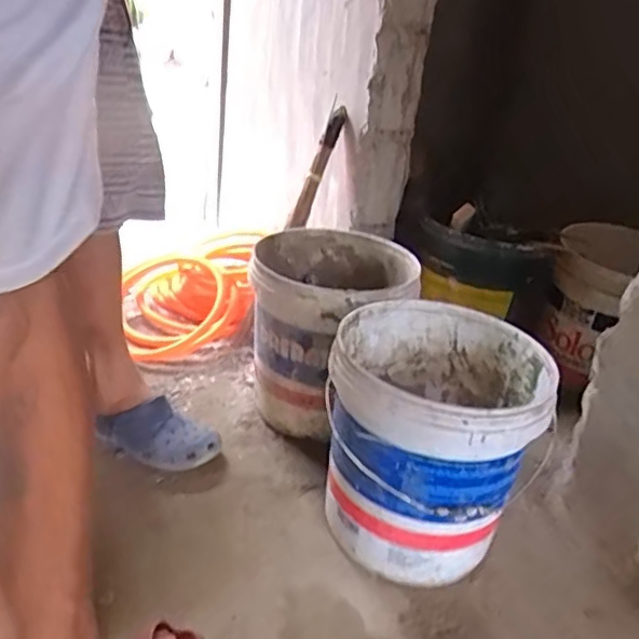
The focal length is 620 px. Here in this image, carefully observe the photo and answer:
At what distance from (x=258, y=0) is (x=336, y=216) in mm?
702

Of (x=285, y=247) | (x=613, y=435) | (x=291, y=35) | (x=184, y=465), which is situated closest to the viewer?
(x=613, y=435)

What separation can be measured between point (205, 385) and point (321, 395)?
0.336m

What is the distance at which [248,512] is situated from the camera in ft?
3.275

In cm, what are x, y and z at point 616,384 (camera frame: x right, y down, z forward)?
(43.4, 9.5, 91.0)

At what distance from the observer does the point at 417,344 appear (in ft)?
3.425

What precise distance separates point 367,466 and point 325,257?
57.5 centimetres

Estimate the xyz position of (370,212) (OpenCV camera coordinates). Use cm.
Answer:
(11.7, -24.6, 142.6)

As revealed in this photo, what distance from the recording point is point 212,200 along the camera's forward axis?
2182 mm

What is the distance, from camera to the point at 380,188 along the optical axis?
140.7 cm

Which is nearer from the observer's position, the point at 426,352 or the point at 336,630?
the point at 336,630

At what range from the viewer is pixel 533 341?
927 mm

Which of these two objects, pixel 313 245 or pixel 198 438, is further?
pixel 313 245

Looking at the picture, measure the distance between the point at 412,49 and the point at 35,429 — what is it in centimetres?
116.7

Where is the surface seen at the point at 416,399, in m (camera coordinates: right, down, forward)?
(0.118, 0.098, 0.761)

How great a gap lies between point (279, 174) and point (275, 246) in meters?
0.550

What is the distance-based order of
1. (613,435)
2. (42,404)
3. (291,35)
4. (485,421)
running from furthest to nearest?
(291,35)
(613,435)
(485,421)
(42,404)

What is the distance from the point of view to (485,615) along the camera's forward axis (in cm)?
86.8

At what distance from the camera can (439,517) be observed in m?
0.820

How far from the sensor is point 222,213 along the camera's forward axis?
2.141 metres

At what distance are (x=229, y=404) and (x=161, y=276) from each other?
548 millimetres

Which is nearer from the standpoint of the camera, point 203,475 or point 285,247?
point 203,475

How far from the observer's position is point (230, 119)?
6.562 feet
